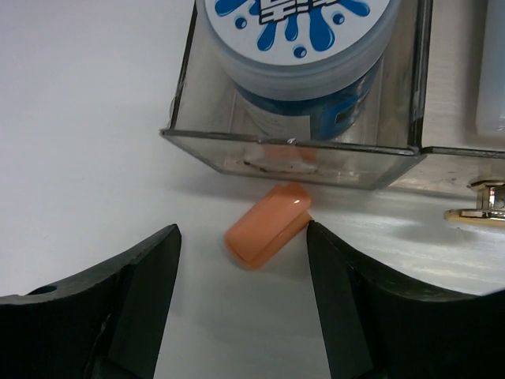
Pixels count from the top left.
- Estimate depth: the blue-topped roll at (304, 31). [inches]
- Depth: 3.3 inches.
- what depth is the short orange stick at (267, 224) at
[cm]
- Estimated at 13.6 centimeters.
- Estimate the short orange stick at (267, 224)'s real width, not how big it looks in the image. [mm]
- The short orange stick at (267, 224): about 22 millimeters.
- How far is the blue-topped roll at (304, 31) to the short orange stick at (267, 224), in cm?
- Around 7.8 centimeters, point to point.
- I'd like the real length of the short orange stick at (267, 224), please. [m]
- Looks like 0.043 meters.
